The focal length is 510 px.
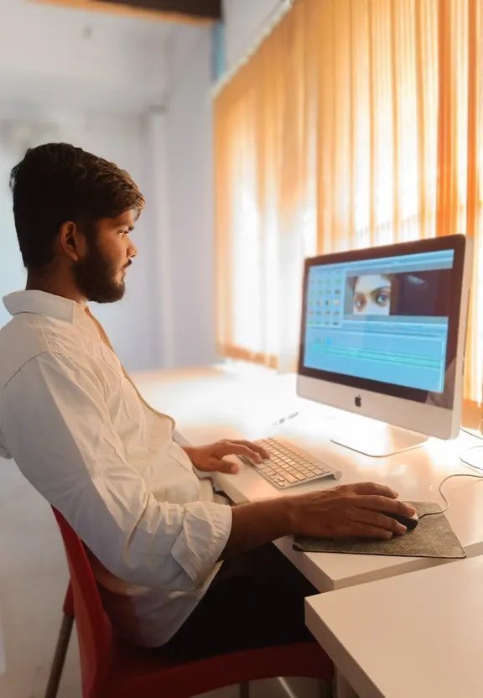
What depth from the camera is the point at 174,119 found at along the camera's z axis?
3.96 meters

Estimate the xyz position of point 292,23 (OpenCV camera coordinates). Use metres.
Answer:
(0.21, -1.32, 2.09)

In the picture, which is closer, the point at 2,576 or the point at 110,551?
the point at 110,551

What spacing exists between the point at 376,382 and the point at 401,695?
782 millimetres

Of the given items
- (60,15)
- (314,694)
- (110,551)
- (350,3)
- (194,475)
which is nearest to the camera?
(110,551)

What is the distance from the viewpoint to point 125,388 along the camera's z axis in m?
0.99

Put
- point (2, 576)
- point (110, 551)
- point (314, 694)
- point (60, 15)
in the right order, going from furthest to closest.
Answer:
point (60, 15) > point (2, 576) > point (314, 694) > point (110, 551)

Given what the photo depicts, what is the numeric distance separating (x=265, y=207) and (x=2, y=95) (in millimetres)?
2791

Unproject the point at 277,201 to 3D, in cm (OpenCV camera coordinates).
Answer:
(17, -68, 239)

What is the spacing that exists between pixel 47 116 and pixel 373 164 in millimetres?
3569

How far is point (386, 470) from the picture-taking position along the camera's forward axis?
3.42 ft

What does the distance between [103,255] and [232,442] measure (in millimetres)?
493

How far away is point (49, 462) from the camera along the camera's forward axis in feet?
2.37

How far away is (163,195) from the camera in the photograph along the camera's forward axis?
4316mm

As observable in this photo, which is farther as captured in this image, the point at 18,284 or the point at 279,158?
the point at 18,284

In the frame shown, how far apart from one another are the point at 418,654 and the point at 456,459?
656 millimetres

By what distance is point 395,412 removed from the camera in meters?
1.13

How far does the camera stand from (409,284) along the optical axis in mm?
1120

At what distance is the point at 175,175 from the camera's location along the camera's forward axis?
13.4 ft

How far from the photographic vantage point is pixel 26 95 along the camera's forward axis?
13.1ft

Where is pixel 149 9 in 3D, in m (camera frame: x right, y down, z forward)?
(-0.50, -1.86, 2.81)

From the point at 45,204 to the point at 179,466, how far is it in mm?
549

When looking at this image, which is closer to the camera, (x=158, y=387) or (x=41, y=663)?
(x=41, y=663)
